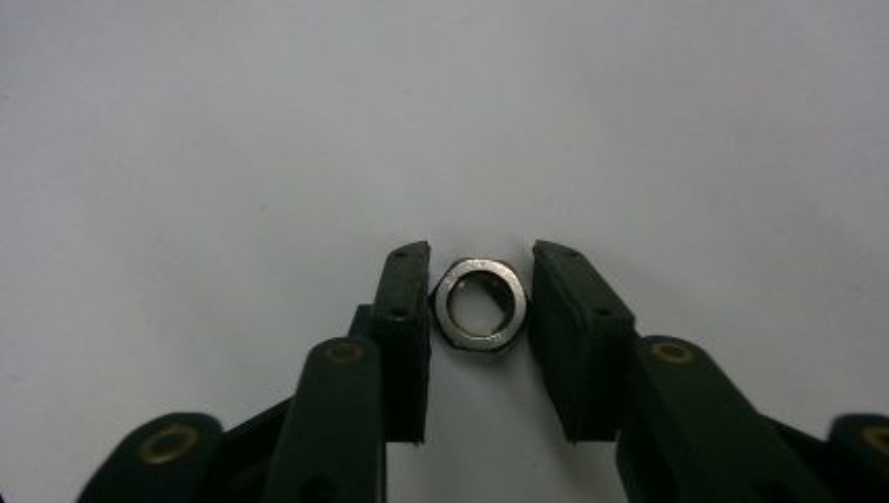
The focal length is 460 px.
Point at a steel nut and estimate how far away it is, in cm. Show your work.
Pixel: (483, 271)
Edges: (479, 258), (479, 351)
Size in pixels = 351 - 258 = 93 px
Real size ~ 2.0 cm
Depth = focal length * real size / size in pixels = 460 * 2.0 / 93 = 9.9 cm
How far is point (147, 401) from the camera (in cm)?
11.5
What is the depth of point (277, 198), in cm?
12.2
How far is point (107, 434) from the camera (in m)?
0.115
